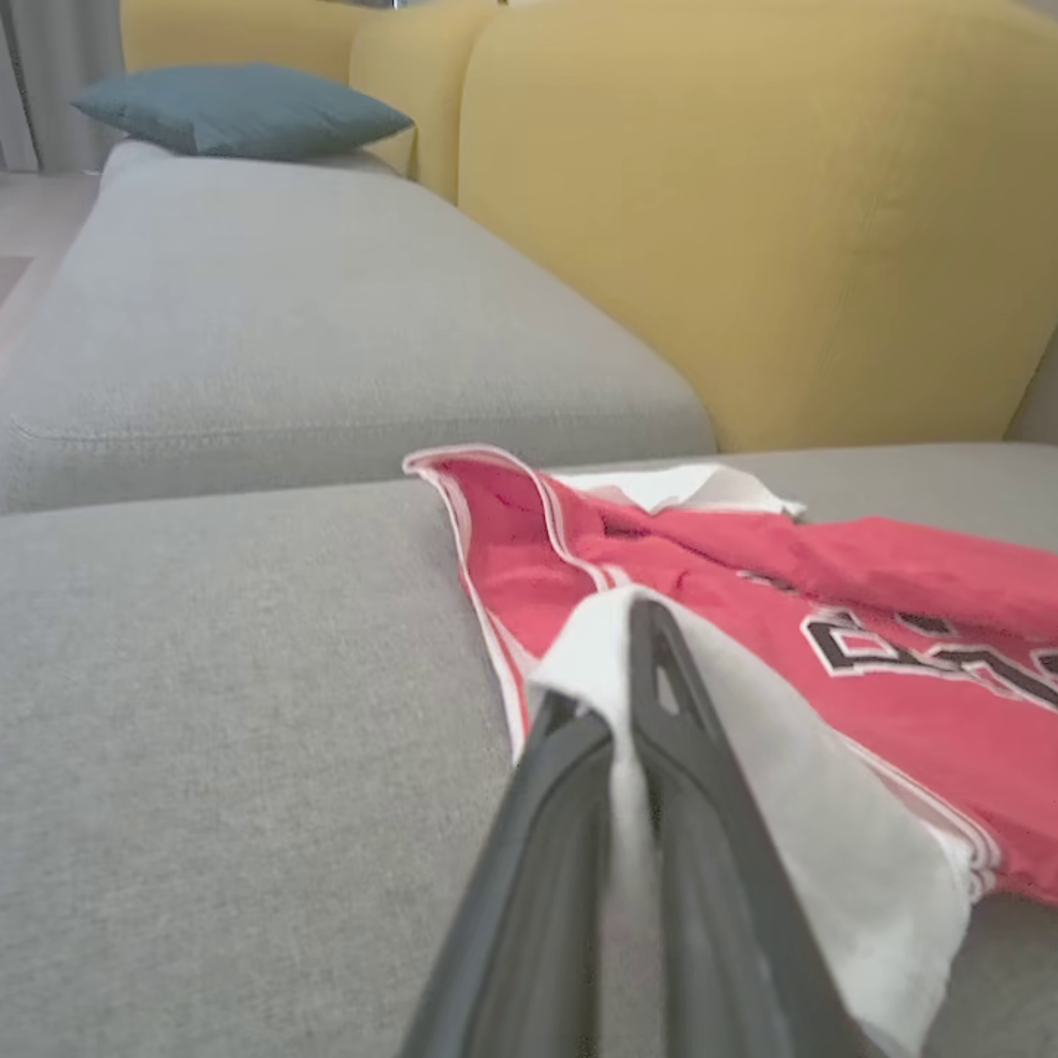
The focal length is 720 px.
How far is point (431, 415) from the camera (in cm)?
52.6
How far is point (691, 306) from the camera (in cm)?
72.7
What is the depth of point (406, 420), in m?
0.517
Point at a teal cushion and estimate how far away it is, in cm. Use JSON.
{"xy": [227, 112], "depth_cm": 125.0}
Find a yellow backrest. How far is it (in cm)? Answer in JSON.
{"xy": [801, 174], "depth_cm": 57.6}
